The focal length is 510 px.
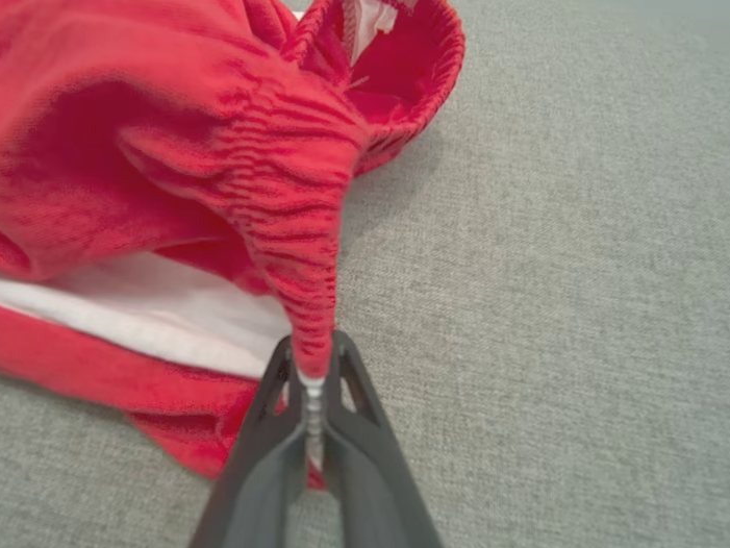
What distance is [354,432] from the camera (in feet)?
0.25

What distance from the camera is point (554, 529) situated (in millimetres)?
119

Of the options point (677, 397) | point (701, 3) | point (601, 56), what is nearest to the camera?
point (677, 397)

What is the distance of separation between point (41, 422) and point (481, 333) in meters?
0.12

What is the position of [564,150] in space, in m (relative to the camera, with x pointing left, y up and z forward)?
(-0.075, 0.047, 0.209)

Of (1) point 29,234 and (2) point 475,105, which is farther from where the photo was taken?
(2) point 475,105

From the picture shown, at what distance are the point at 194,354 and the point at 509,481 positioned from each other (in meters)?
0.08

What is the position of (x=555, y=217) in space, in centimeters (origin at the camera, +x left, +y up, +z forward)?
(-6.3, 1.9, 18.3)

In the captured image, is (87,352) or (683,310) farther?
(683,310)

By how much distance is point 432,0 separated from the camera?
16.8cm

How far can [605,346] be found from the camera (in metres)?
0.15

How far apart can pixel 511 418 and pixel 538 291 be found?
0.04m

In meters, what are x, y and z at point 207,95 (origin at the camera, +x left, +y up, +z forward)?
(0.026, 0.029, 0.083)

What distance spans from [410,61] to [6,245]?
14.0 cm

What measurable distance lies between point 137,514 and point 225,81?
92 mm

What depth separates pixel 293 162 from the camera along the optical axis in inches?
3.28

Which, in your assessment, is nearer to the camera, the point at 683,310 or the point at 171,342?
the point at 171,342

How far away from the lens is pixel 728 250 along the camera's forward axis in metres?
0.19

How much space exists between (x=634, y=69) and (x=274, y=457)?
274 mm

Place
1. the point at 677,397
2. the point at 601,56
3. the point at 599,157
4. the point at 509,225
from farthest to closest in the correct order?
the point at 601,56 > the point at 599,157 > the point at 509,225 > the point at 677,397

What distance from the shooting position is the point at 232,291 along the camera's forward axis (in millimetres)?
123

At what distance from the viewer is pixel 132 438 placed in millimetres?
114

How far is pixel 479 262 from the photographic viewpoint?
0.537ft
